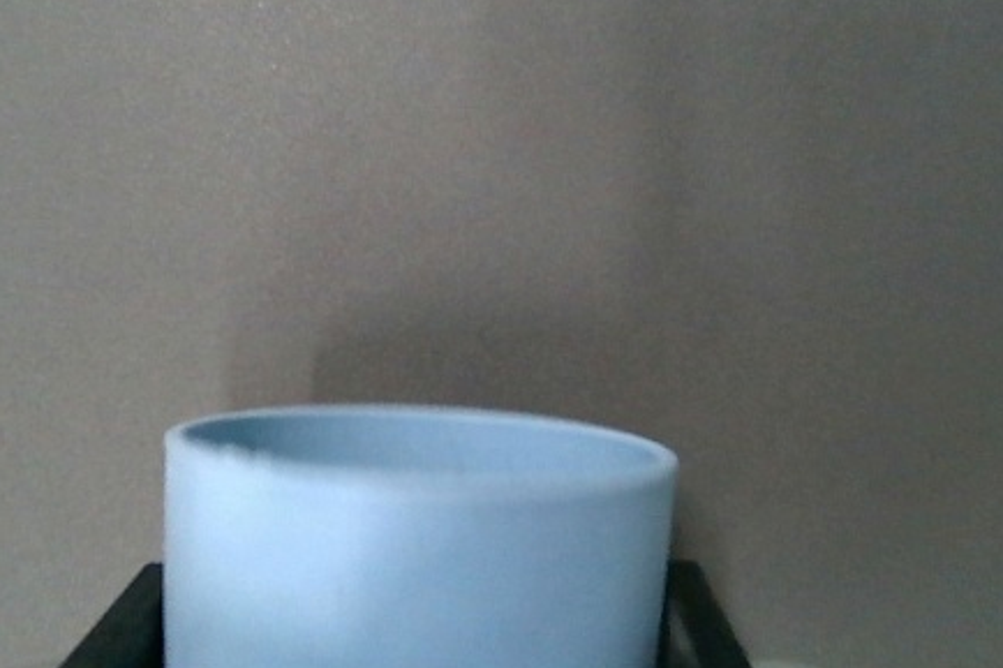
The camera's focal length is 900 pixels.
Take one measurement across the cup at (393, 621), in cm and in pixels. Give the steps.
True size ≈ 7.1 cm
Edge pixels: (165, 621), (657, 621)
Apparent size = 657 − 165 = 492 px
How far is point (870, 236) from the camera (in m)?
0.181
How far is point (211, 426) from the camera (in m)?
0.154
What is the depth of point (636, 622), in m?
0.127
